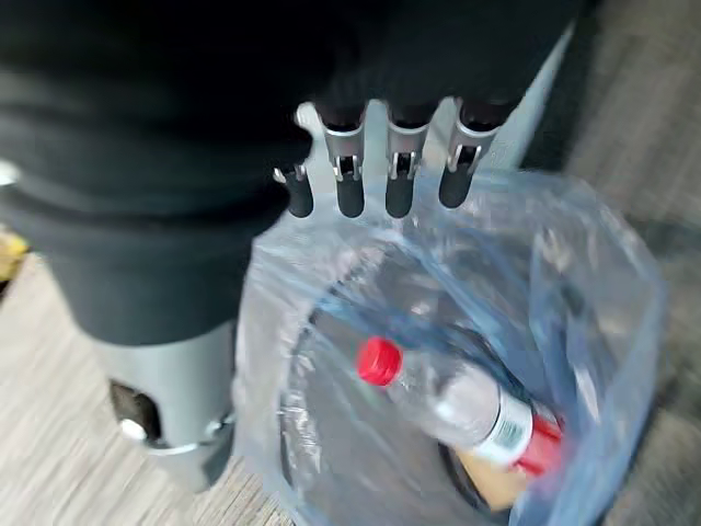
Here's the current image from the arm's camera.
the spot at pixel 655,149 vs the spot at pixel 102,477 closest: the spot at pixel 655,149
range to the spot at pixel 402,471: 365 mm
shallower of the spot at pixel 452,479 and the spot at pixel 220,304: the spot at pixel 220,304
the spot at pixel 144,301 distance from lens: 92 mm
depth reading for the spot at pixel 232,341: 125 mm
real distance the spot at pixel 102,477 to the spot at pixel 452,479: 692 mm
